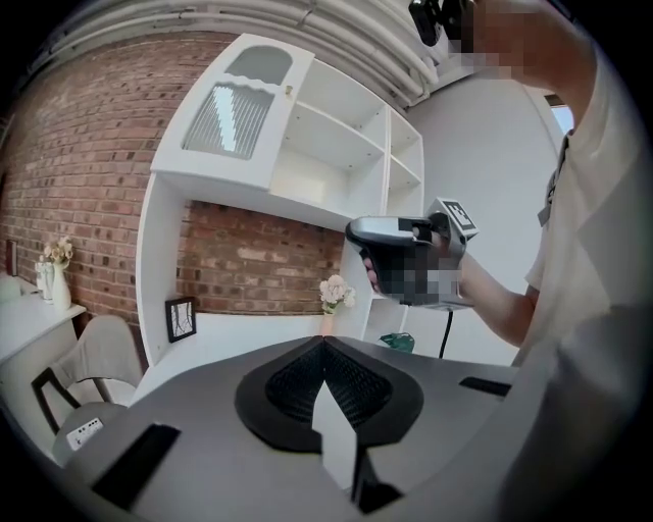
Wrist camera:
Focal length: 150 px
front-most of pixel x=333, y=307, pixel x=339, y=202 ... Pixel x=333, y=307
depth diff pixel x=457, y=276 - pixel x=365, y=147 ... -376 mm
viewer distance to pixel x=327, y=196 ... 699 mm
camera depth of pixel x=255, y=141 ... 304 mm
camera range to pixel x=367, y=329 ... 859 mm
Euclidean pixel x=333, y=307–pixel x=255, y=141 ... 625 mm
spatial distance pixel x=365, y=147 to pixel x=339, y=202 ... 282 mm
